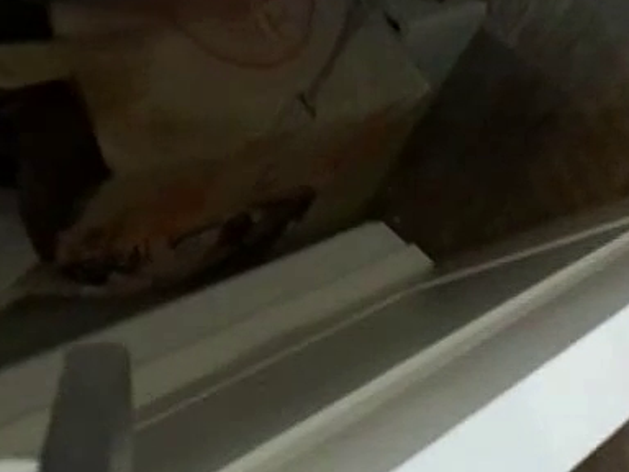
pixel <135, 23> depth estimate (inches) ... 32.1
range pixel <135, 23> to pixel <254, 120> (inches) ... 4.6
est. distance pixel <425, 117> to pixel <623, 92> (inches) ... 8.1
